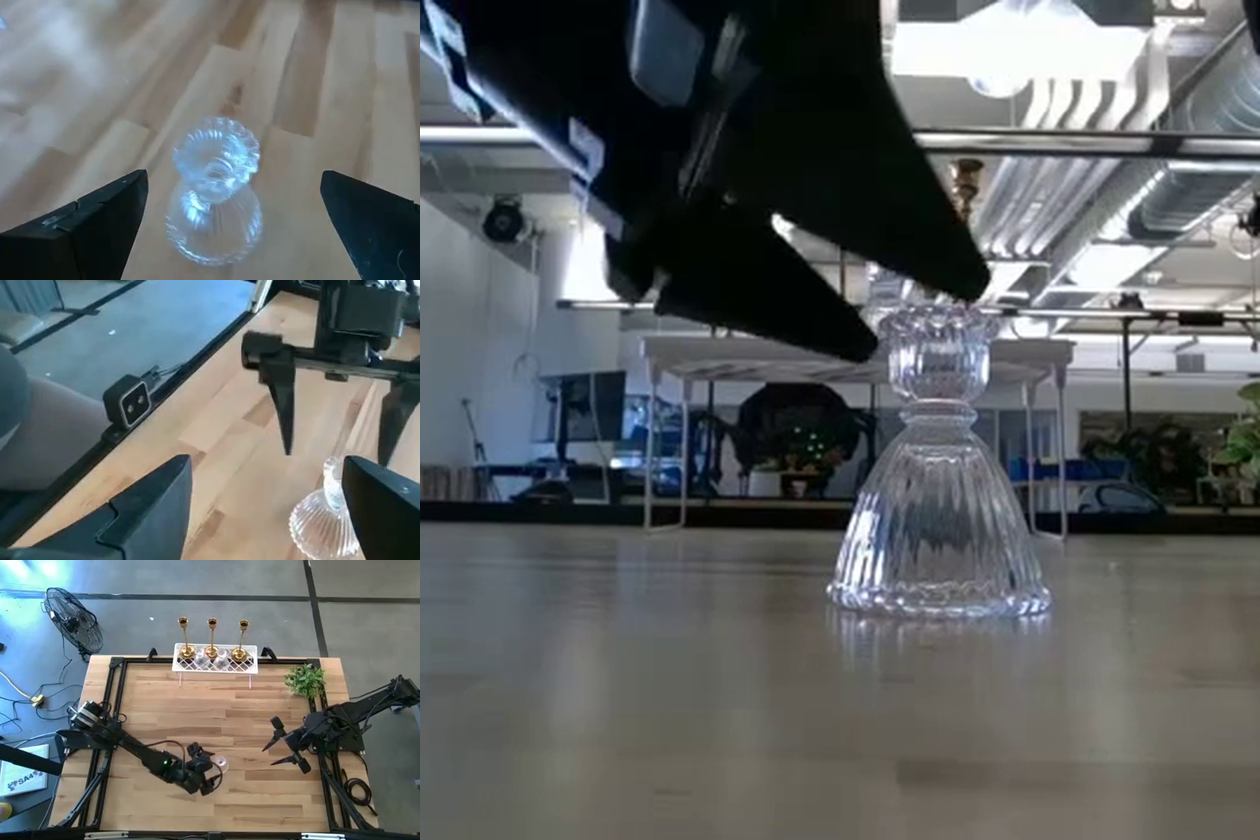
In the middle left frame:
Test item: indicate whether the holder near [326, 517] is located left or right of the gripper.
Right

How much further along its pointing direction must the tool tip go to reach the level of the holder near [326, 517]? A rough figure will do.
20 cm

